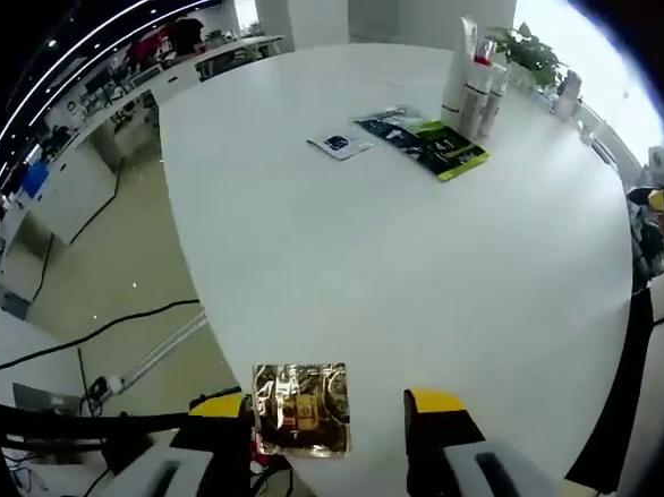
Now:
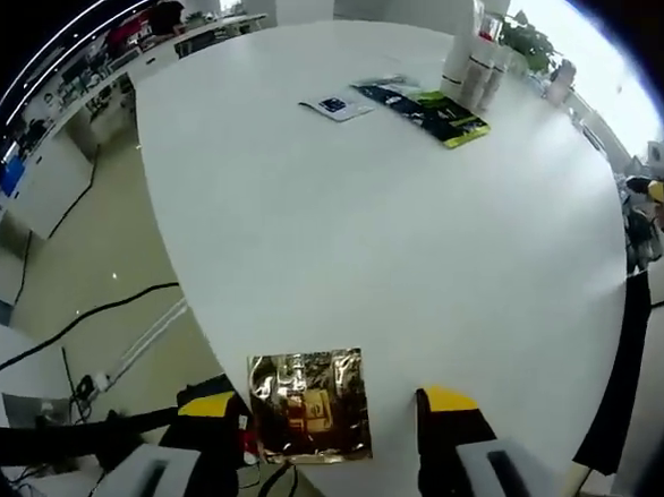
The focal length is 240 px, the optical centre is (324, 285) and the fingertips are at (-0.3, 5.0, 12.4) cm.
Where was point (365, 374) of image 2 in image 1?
[349, 384]
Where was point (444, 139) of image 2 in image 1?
[439, 173]
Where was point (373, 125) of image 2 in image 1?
[372, 161]
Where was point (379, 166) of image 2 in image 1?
[375, 202]
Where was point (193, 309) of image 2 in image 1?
[209, 324]
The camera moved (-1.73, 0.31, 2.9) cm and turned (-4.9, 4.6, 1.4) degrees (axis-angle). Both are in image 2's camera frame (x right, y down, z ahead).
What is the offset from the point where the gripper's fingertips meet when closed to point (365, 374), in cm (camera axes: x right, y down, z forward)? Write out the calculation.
In image 1: (349, 384)
Lens distortion: small
Without the rotation = (349, 384) rotated by (4.9, -4.6, -1.4) degrees = (331, 360)
Shift in x = 331 - 365 = -34 px
Pixels from centre = 331 - 324 = 7 px
Depth = (focal length * move right - pixels from centre * move ahead) / shift = (240 * (-1.73) - 7 * 2.9) / (-34) = (-415.2 - 20.3) / (-34) = -435.5 / (-34) = 12.8 cm
Right of the camera: about 2.3 cm
Down from the camera: about 5.0 cm
From the fingertips = (right, down, depth) - fingertips = (2.3, 5.0, 12.8) - (-0.3, 5.0, 12.4) = (2.6, 0.0, 0.4) cm
Between the fingers? maybe
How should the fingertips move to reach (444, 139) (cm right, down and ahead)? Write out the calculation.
In image 1: (439, 173)
Lens distortion: too large to triangulate
Depth by eye: about 18.4 cm
Right of the camera: about 12.0 cm
Down from the camera: about -14.5 cm
From the fingertips = (right, down, depth) - fingertips = (12.0, -14.5, 18.4) - (-0.3, 5.0, 12.4) = (12.3, -19.5, 6.0) cm
Between the fingers? no
